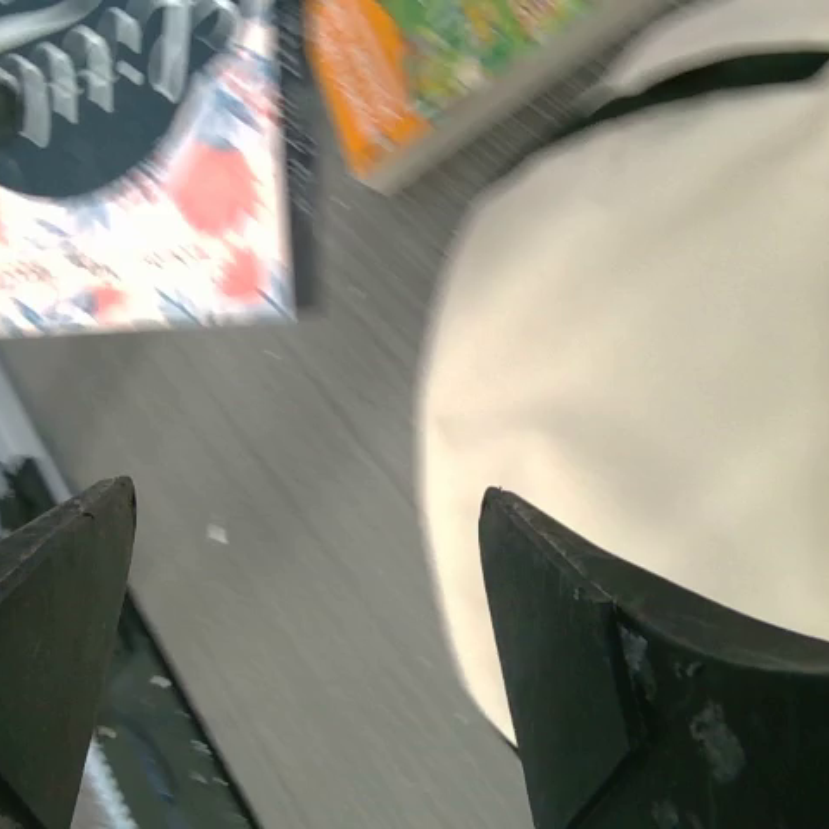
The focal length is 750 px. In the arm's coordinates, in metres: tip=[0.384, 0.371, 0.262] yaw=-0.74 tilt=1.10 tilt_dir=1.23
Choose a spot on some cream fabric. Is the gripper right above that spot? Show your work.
Cream fabric: at (736, 354)
Spot straight below the gripper: (596, 490)
Offset right in the picture ≈ 0.053 m
Offset up in the picture ≈ 0.051 m
Picture right, in the arm's axes = (cos(yaw), sin(yaw)) = (cos(-0.74), sin(-0.74)) = (0.738, -0.674)
Picture up, in the arm's axes = (-sin(yaw), cos(yaw)) = (0.674, 0.738)
Move = offset right × picture right + offset up × picture up = 0.053 × (0.738, -0.674) + 0.051 × (0.674, 0.738) = (0.073, 0.002) m
Target = tip + move = (0.384, 0.371) + (0.073, 0.002) = (0.457, 0.373) m
Distance to move = √(0.073² + 0.002²) = 0.073 m
Lined up (within 0.02 m)? 0.073 ≥ 0.02, so no
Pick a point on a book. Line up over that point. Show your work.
Book: at (121, 223)
Spot straight below the gripper: (596, 490)
Offset right in the picture ≈ -0.084 m
Offset up in the picture ≈ 0.079 m
Picture right, in the arm's axes = (cos(yaw), sin(yaw)) = (cos(-0.74), sin(-0.74)) = (0.738, -0.674)
Picture up, in the arm's axes = (-sin(yaw), cos(yaw)) = (0.674, 0.738)
Move = offset right × picture right + offset up × picture up = -0.084 × (0.738, -0.674) + 0.079 × (0.674, 0.738) = (-0.009, 0.115) m
Target = tip + move = (0.384, 0.371) + (-0.009, 0.115) = (0.375, 0.486) m
Distance to move = √((-0.009)² + 0.115²) = 0.115 m
Already lined up (within 0.02 m)? 0.115 ≥ 0.02, so no
